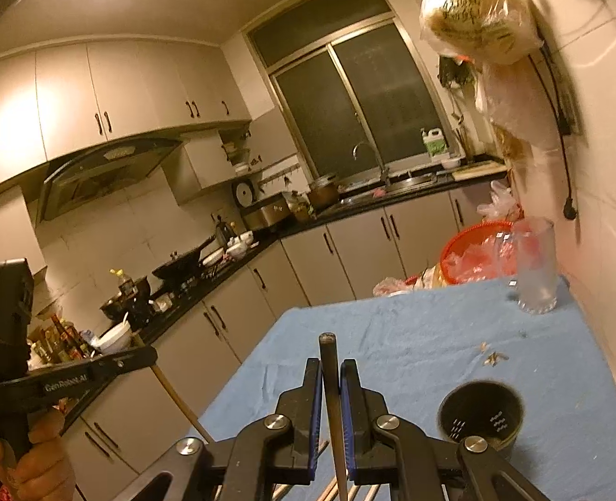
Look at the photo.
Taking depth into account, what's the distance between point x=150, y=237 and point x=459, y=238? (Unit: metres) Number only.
1.68
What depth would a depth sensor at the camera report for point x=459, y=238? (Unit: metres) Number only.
0.86
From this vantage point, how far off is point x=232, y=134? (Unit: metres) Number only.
2.20
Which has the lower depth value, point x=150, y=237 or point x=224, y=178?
point x=150, y=237
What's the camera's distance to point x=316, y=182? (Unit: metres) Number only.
2.01
